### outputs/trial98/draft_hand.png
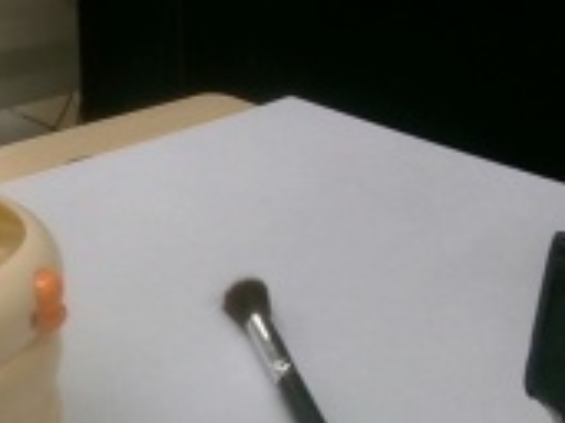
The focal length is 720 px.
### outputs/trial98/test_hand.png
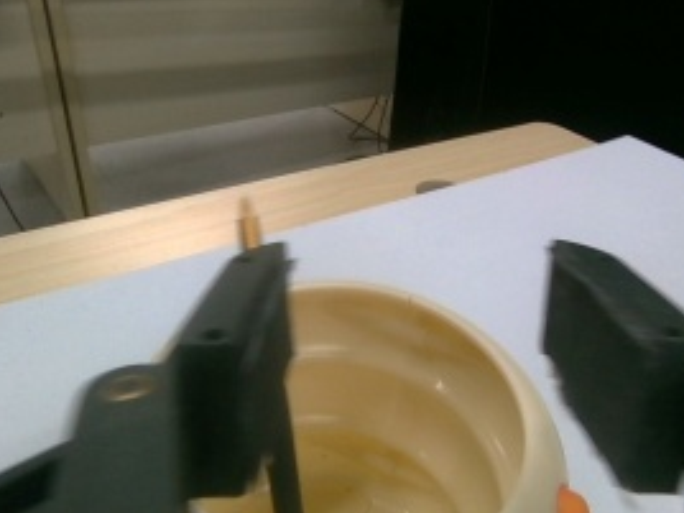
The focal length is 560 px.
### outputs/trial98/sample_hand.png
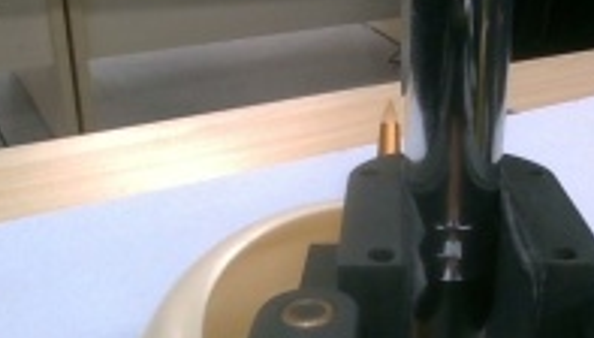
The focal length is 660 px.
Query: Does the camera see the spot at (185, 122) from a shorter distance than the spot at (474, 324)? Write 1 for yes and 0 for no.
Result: 0
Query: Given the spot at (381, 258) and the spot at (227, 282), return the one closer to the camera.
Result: spot at (381, 258)
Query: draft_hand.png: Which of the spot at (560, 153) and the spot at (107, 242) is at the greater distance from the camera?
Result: spot at (560, 153)
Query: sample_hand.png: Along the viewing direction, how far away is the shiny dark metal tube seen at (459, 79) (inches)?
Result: 3.3
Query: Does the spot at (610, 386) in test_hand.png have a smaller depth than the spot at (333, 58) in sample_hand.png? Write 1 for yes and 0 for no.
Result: 1
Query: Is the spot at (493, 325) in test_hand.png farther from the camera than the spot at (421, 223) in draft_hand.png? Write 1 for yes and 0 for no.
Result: 0
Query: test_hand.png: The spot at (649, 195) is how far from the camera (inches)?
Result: 17.9
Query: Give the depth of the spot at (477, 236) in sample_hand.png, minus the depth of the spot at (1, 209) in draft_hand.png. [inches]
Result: -6.8
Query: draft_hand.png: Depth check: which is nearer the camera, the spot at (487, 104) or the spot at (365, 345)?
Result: spot at (365, 345)
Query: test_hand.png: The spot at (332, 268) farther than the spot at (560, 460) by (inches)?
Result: 8.2
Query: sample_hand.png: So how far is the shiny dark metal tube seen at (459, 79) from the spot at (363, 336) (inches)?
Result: 1.4
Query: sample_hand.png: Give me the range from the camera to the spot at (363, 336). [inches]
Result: 3.0
